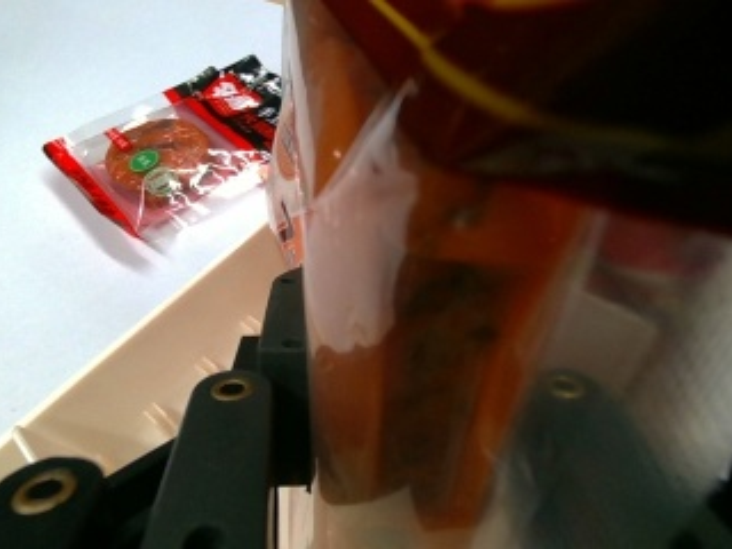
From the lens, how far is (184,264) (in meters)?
0.248

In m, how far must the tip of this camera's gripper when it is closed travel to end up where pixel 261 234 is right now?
0.090

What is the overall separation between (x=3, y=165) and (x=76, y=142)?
62 millimetres

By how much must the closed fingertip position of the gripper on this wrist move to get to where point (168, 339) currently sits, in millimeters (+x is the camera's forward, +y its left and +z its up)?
(59, 70, -17)

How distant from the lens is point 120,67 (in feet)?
1.256

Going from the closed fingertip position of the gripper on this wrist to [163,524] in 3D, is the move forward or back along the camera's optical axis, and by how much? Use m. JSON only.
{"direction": "back", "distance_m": 0.063}

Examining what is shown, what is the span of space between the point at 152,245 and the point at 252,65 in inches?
6.23

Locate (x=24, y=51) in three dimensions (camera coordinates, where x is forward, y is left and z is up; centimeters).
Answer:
(41.1, 30.0, 19.6)

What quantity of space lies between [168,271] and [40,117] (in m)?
0.201

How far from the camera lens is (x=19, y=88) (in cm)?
37.0

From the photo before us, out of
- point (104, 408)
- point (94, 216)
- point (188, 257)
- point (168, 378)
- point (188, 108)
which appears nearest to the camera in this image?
point (104, 408)

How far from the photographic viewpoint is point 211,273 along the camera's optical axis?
177 millimetres

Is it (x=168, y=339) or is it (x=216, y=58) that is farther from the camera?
(x=216, y=58)

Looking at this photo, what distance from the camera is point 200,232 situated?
26.3 centimetres

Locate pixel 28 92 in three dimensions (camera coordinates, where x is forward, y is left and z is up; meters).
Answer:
(0.366, 0.263, 0.142)

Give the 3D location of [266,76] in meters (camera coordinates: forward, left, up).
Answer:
(0.338, 0.069, 0.136)

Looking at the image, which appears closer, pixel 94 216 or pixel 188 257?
pixel 188 257

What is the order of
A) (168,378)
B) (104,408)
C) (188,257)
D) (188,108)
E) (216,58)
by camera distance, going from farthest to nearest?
(216,58) > (188,108) > (188,257) > (168,378) > (104,408)

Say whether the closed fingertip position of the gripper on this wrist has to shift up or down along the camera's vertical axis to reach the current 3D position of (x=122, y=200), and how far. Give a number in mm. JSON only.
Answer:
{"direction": "up", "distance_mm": 47}

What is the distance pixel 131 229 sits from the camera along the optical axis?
250 mm

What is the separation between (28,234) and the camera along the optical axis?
0.267 metres

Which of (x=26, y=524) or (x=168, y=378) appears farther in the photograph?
(x=168, y=378)

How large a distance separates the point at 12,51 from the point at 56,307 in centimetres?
32.1

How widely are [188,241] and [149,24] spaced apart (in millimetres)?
286

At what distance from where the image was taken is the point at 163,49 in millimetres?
399

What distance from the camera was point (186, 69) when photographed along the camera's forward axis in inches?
14.78

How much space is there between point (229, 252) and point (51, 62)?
1.134 feet
